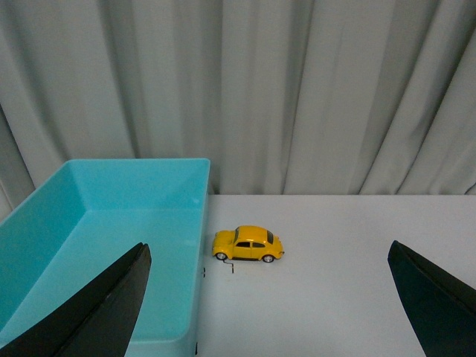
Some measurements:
* **remaining stroke from the jaw tips to the turquoise bin at pixel (134, 166):** 14.7in
* **fingertip-to-yellow beetle toy at pixel (248, 244) distance:** 13.2in
* **lateral correction for the turquoise bin at pixel (134, 166):** left 7.3in
